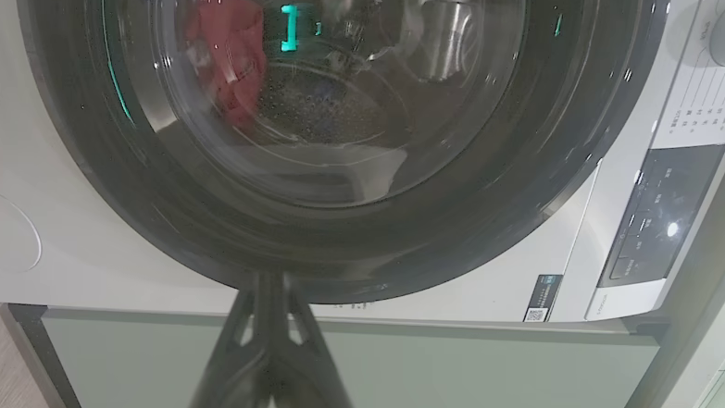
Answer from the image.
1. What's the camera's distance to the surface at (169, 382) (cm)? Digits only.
62.2
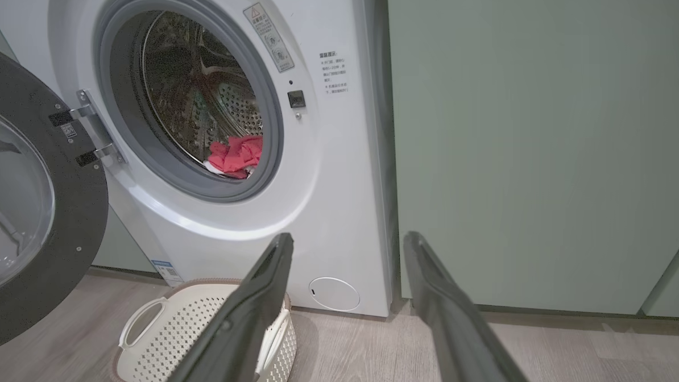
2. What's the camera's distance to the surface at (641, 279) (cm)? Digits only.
41.5
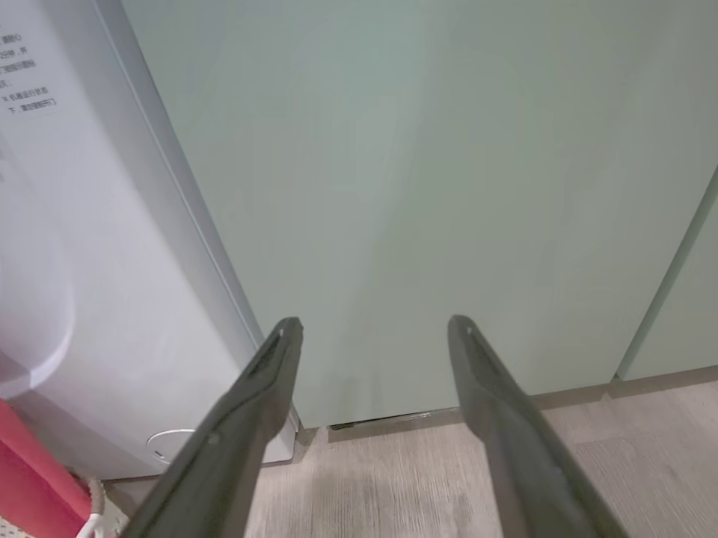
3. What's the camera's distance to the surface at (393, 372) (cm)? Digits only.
42.3
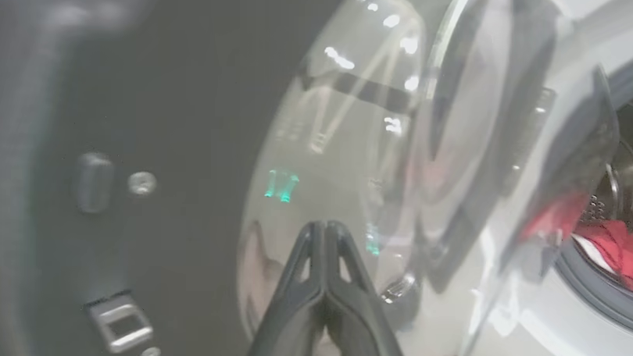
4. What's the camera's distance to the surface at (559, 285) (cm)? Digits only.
47.1
